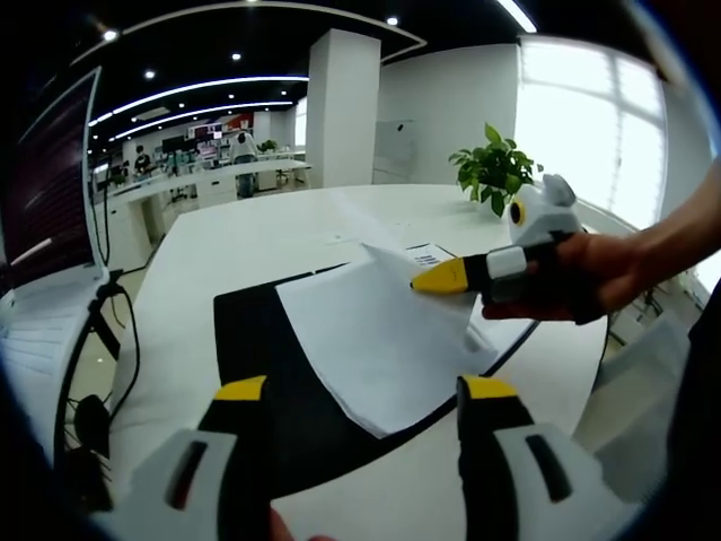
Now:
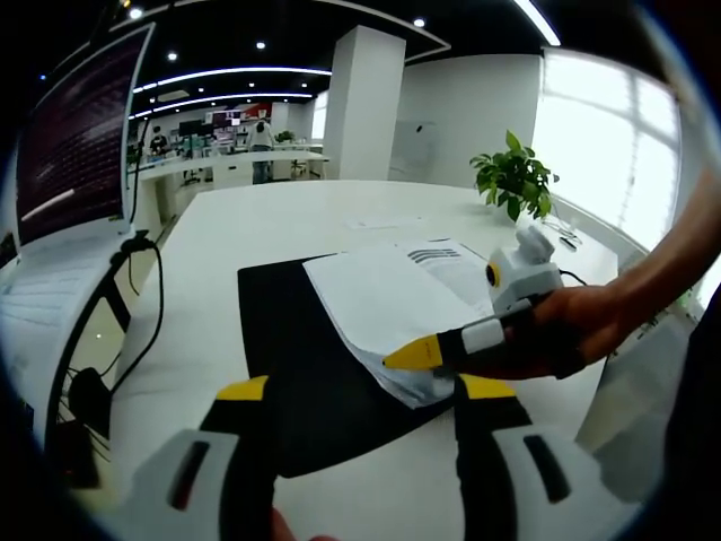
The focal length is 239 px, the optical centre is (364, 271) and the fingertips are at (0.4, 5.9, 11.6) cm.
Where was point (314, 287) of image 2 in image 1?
[285, 313]
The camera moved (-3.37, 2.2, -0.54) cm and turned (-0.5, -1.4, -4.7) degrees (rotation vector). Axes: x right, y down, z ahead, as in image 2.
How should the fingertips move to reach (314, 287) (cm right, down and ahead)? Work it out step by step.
Same point in image 1: (285, 313)
Lens distortion: too large to triangulate
Depth ~ 34.2 cm
Right of the camera = (x - centre x) * depth / focal length = (314 - 364) * 34.2 / 239 = -7.2 cm
Down from the camera = (y - centre y) * depth / focal length = (287 - 271) * 34.2 / 239 = 2.3 cm
Offset = (right, down, depth) - fingertips = (-7.2, 2.3, 34.2) - (0.4, 5.9, 11.6) = (-7.6, -3.6, 22.6) cm
If I closed now, would that point be between the fingertips? no
